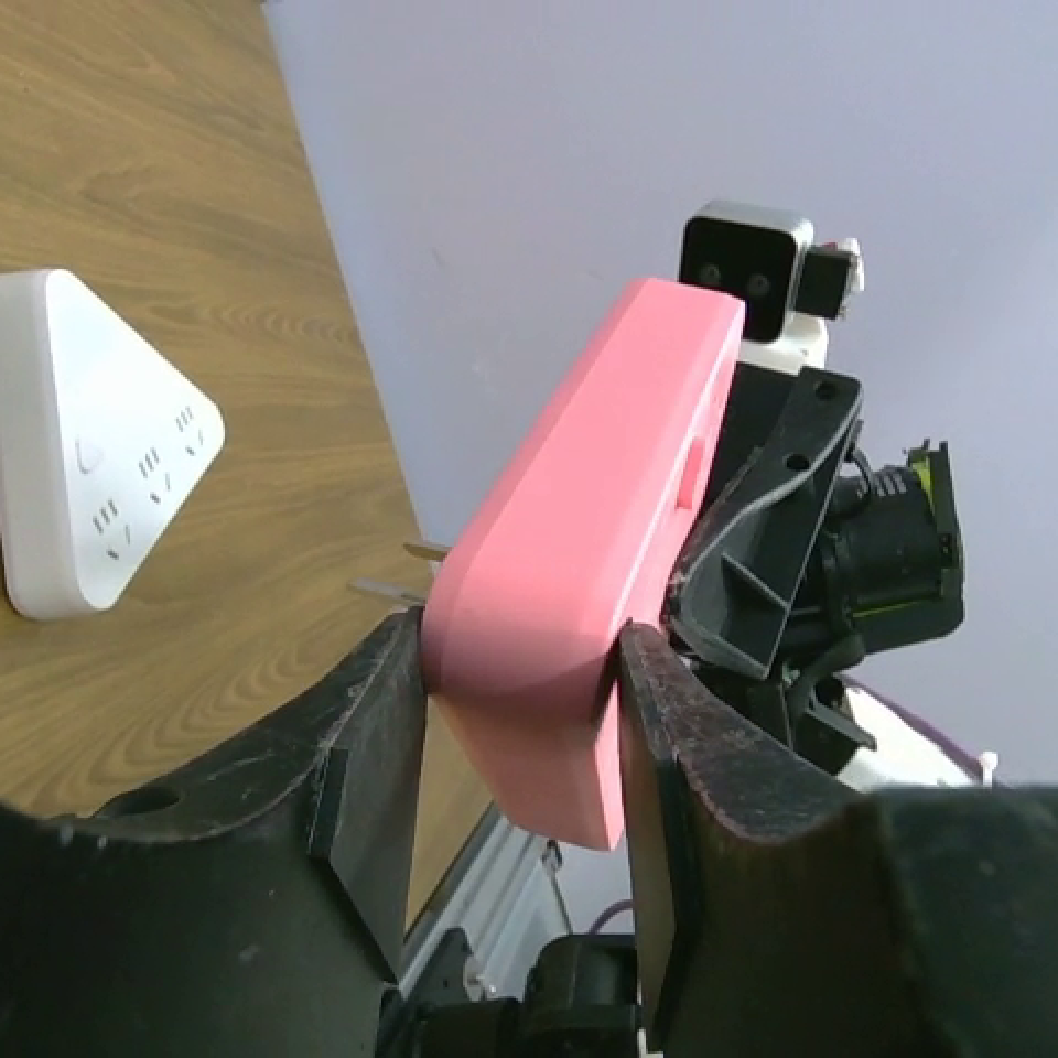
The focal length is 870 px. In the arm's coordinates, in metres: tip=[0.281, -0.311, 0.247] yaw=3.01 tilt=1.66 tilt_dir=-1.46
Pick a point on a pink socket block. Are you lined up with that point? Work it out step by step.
Pink socket block: pixel (585, 530)
Where the gripper would land if it went straight down: left of the image
Offset right in the image ≈ -0.012 m, after correcting for the viewing angle (in raw pixels, the point is right of the landing spot)
Offset up in the image ≈ 0.006 m
Image right, in the arm's axes = (cos(yaw), sin(yaw)) = (cos(3.01), sin(3.01)) = (-0.991, 0.131)
Image up, in the arm's axes = (-sin(yaw), cos(yaw)) = (-0.131, -0.991)
Move = offset right × image right + offset up × image up = -0.012 × (-0.991, 0.131) + 0.006 × (-0.131, -0.991) = (0.011, -0.008) m
New position = tip + move = (0.281, -0.311) + (0.011, -0.008) = (0.292, -0.319) m
Distance to move = √(0.011² + (-0.008)²) = 0.014 m
Lined up (within 0.02 m)? 0.014 < 0.02, so yes
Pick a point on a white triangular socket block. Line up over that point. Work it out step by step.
White triangular socket block: pixel (89, 452)
Where the gripper would land if it went straight down: left of the image
Offset right in the image ≈ 0.000 m
Offset up in the image ≈ 0.183 m
Image right, in the arm's axes = (cos(yaw), sin(yaw)) = (cos(3.01), sin(3.01)) = (-0.991, 0.131)
Image up, in the arm's axes = (-sin(yaw), cos(yaw)) = (-0.131, -0.991)
Move = offset right × image right + offset up × image up = 0.000 × (-0.991, 0.131) + 0.183 × (-0.131, -0.991) = (-0.024, -0.181) m
New position = tip + move = (0.281, -0.311) + (-0.024, -0.181) = (0.257, -0.492) m
Distance to move = √((-0.024)² + (-0.181)²) = 0.183 m
Lined up before moving (within 0.02 m)? 0.183 ≥ 0.02, so no
